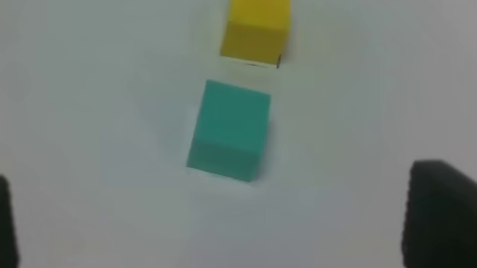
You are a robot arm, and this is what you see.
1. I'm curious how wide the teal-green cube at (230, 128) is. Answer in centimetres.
4.1 centimetres
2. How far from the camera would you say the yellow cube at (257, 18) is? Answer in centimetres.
40.8 centimetres
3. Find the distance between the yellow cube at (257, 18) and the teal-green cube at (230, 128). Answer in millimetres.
85 millimetres
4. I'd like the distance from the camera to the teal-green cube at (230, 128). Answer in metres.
0.357 metres
